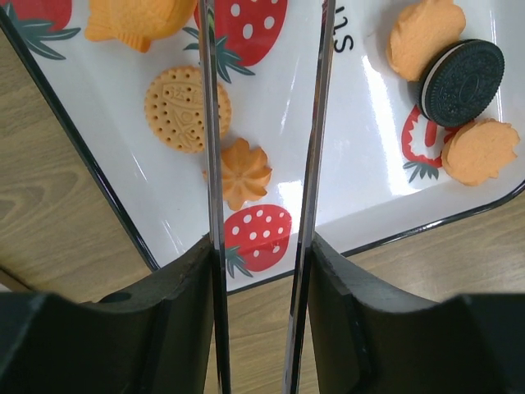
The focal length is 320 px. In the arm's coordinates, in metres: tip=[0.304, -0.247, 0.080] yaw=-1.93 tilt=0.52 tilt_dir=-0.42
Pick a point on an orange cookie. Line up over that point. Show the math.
Orange cookie: pixel (174, 107)
Spot straight below the gripper: (259, 195)
Error right in the picture ≈ -0.046 m
Error up in the picture ≈ 0.055 m
Picture right, in the arm's axes = (cos(yaw), sin(yaw)) = (cos(-1.93), sin(-1.93)) = (-0.352, -0.936)
Picture up, in the arm's axes = (-sin(yaw), cos(yaw)) = (0.936, -0.352)
Move = error right × picture right + error up × picture up = -0.046 × (-0.352, -0.936) + 0.055 × (0.936, -0.352) = (0.068, 0.024) m
Target = tip + move = (0.304, -0.247) + (0.068, 0.024) = (0.372, -0.223) m
Distance to move = √(0.068² + 0.024²) = 0.072 m
Lined up already (within 0.02 m)? 0.072 ≥ 0.02, so no
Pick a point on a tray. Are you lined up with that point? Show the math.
Tray: pixel (387, 190)
Spot straight below the gripper: (259, 195)
Error right in the picture ≈ 0.087 m
Error up in the picture ≈ -0.001 m
Picture right, in the arm's axes = (cos(yaw), sin(yaw)) = (cos(-1.93), sin(-1.93)) = (-0.352, -0.936)
Picture up, in the arm's axes = (-sin(yaw), cos(yaw)) = (0.936, -0.352)
Move = error right × picture right + error up × picture up = 0.087 × (-0.352, -0.936) + (-0.001) × (0.936, -0.352) = (-0.032, -0.081) m
Target = tip + move = (0.304, -0.247) + (-0.032, -0.081) = (0.272, -0.328) m
Distance to move = √((-0.032)² + (-0.081)²) = 0.087 m
Lined up (within 0.02 m)? 0.087 ≥ 0.02, so no
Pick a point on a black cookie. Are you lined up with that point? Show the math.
Black cookie: pixel (460, 82)
Spot straight below the gripper: (259, 195)
Error right in the picture ≈ 0.108 m
Error up in the picture ≈ 0.067 m
Picture right, in the arm's axes = (cos(yaw), sin(yaw)) = (cos(-1.93), sin(-1.93)) = (-0.352, -0.936)
Picture up, in the arm's axes = (-sin(yaw), cos(yaw)) = (0.936, -0.352)
Move = error right × picture right + error up × picture up = 0.108 × (-0.352, -0.936) + 0.067 × (0.936, -0.352) = (0.025, -0.125) m
Target = tip + move = (0.304, -0.247) + (0.025, -0.125) = (0.329, -0.372) m
Distance to move = √(0.025² + (-0.125)²) = 0.127 m
Lined up (within 0.02 m)? 0.127 ≥ 0.02, so no
